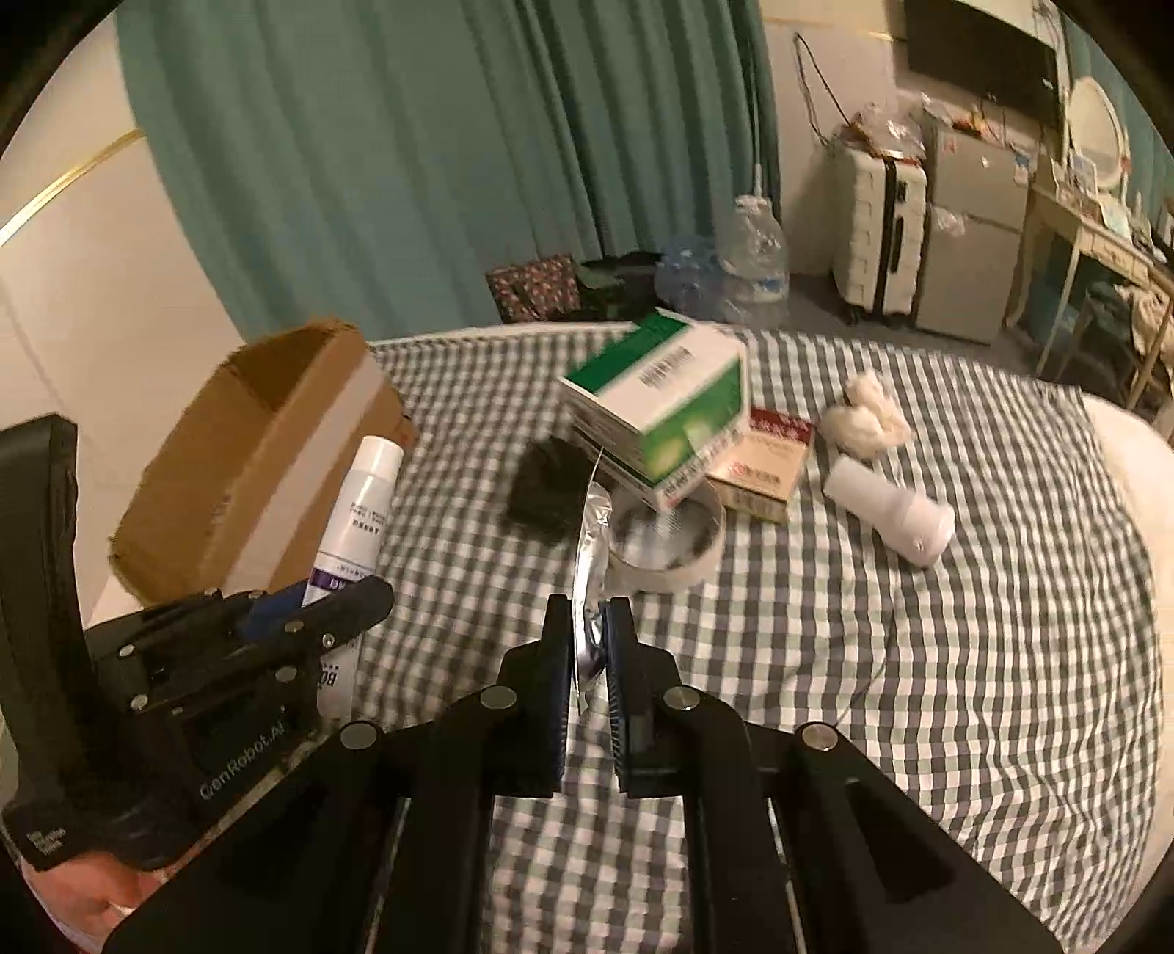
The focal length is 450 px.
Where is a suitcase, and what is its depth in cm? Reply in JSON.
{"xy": [878, 194], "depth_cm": 95.0}
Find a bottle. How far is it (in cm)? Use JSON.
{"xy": [348, 551], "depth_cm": 15.8}
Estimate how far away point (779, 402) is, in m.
0.348
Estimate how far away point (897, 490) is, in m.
0.244
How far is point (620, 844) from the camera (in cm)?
18.9
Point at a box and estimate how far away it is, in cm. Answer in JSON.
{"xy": [658, 398], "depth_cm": 23.0}
